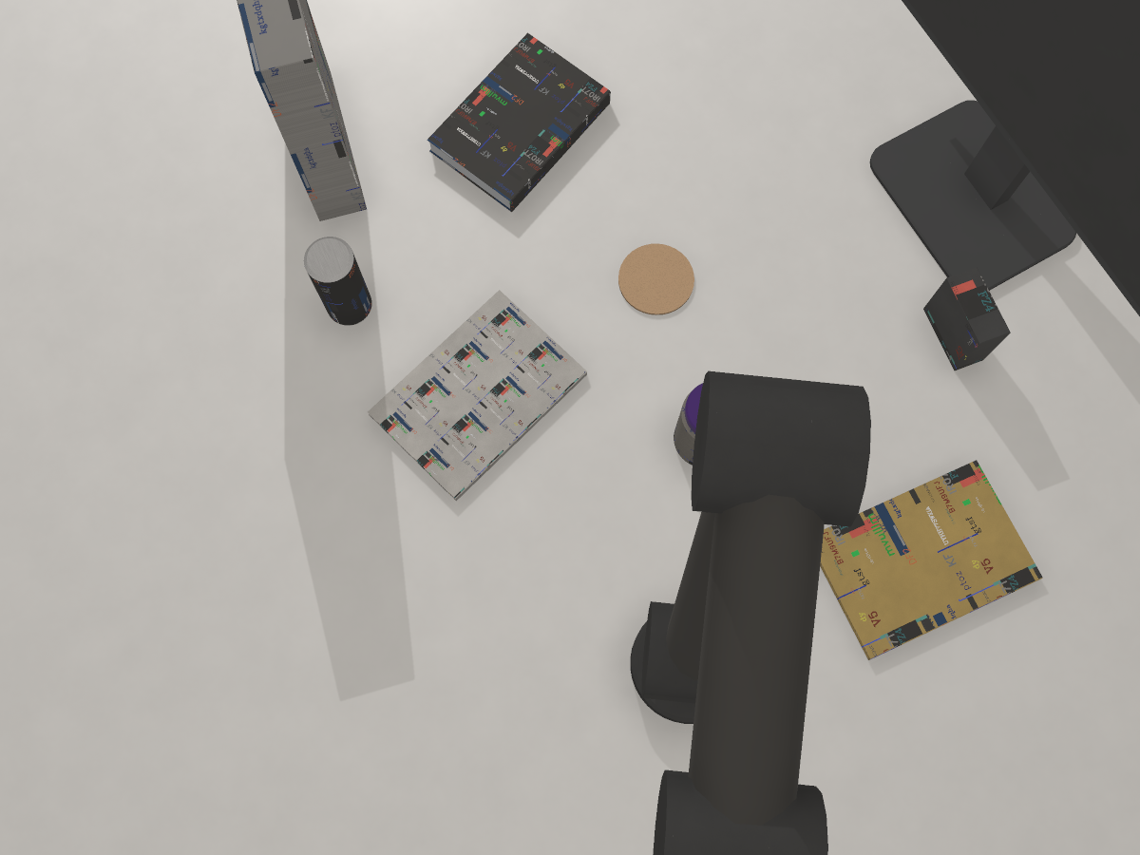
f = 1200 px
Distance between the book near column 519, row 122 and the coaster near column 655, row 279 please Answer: Roughly 25 centimeters.
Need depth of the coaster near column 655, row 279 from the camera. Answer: Roughly 141 centimeters.
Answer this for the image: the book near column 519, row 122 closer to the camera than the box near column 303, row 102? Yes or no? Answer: No.
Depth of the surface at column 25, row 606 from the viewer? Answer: Roughly 130 centimeters.
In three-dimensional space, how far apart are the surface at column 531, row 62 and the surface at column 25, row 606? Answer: Roughly 85 centimeters.
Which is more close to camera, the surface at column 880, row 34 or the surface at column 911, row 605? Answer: The surface at column 911, row 605.
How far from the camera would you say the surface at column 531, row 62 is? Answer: Roughly 146 centimeters.
